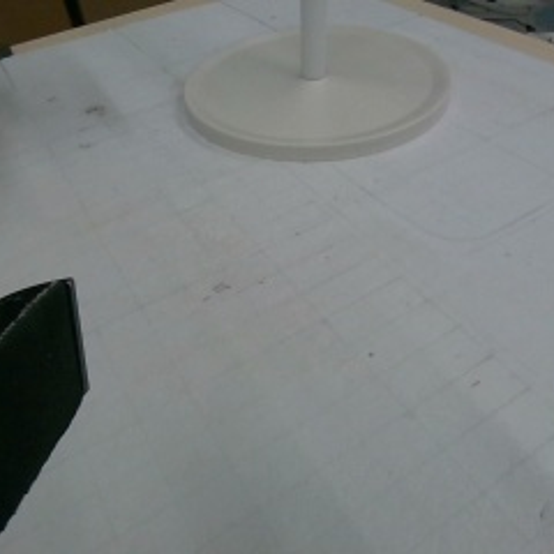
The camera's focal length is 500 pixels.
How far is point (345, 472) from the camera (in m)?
0.182
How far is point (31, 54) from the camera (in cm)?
51.0
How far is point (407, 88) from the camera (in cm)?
36.4
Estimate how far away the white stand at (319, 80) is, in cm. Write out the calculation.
Real span ≈ 20.2 cm
Edges: (188, 80), (448, 80)
Span in the image = 448 - 188 = 260 px
Depth = focal length · real span / span in the image = 500 · 20.2 / 260 = 38.8 cm
